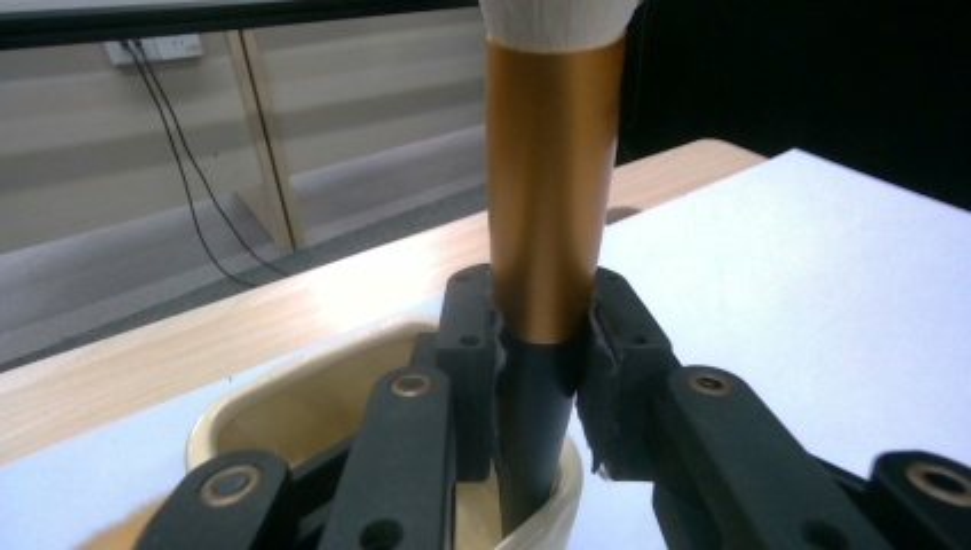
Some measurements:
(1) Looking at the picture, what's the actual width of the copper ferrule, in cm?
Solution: 1.9 cm
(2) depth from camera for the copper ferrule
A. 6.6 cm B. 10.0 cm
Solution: A.
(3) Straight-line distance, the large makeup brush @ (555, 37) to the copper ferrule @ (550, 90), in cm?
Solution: 0.6 cm
